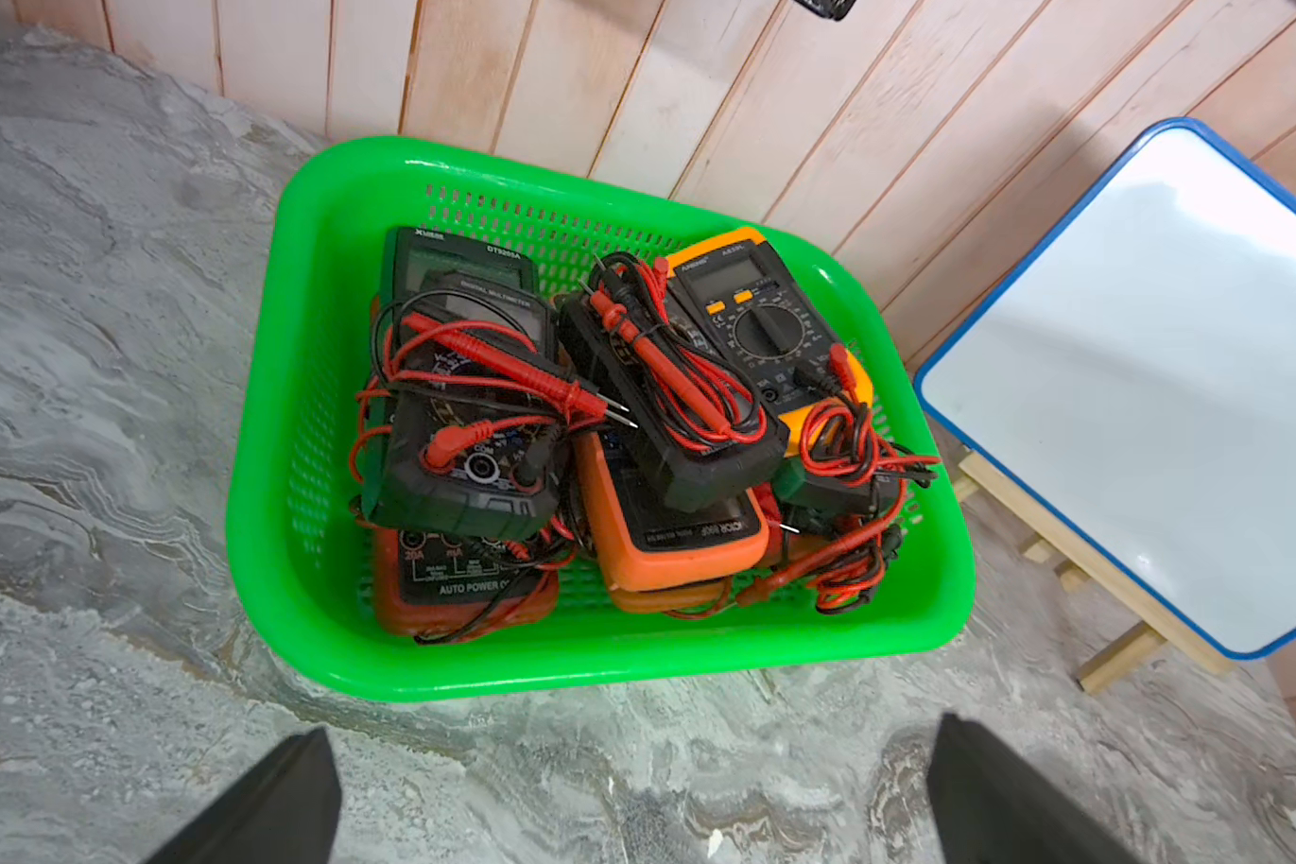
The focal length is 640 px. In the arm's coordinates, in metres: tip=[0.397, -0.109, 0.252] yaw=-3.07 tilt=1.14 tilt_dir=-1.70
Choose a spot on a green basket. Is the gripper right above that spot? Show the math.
Green basket: pixel (369, 186)
Going straight down, the gripper lands at: (408, 838)
Error right in the picture ≈ -0.085 m
Error up in the picture ≈ 0.258 m
Picture right, in the arm's axes = (cos(yaw), sin(yaw)) = (cos(-3.07), sin(-3.07)) = (-0.997, -0.072)
Picture up, in the arm's axes = (-sin(yaw), cos(yaw)) = (0.072, -0.997)
Move = error right · picture right + error up · picture up = -0.085 · (-0.997, -0.072) + 0.258 · (0.072, -0.997) = (0.103, -0.251) m
Target = tip + move = (0.397, -0.109) + (0.103, -0.251) = (0.500, -0.360) m
Length of the move = √(0.103² + (-0.251)²) = 0.271 m
Lined up (within 0.02 m)? 0.271 ≥ 0.02, so no
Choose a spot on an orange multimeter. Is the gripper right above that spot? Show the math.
Orange multimeter: pixel (659, 549)
Going straight down, the gripper lands at: (408, 838)
Error right in the picture ≈ 0.072 m
Error up in the picture ≈ 0.095 m
Picture right, in the arm's axes = (cos(yaw), sin(yaw)) = (cos(-3.07), sin(-3.07)) = (-0.997, -0.072)
Picture up, in the arm's axes = (-sin(yaw), cos(yaw)) = (0.072, -0.997)
Move = error right · picture right + error up · picture up = 0.072 · (-0.997, -0.072) + 0.095 · (0.072, -0.997) = (-0.065, -0.100) m
Target = tip + move = (0.397, -0.109) + (-0.065, -0.100) = (0.332, -0.209) m
Length of the move = √((-0.065)² + (-0.100)²) = 0.119 m
Lined up (within 0.02 m)? 0.119 ≥ 0.02, so no
